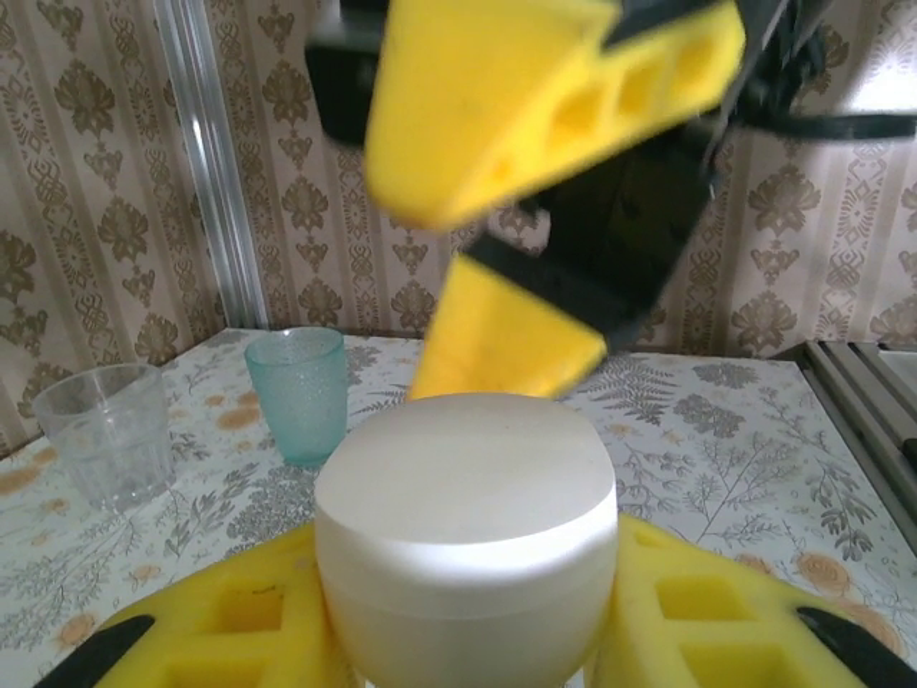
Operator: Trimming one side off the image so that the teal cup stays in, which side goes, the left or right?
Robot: Right
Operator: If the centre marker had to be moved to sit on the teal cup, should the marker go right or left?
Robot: Left
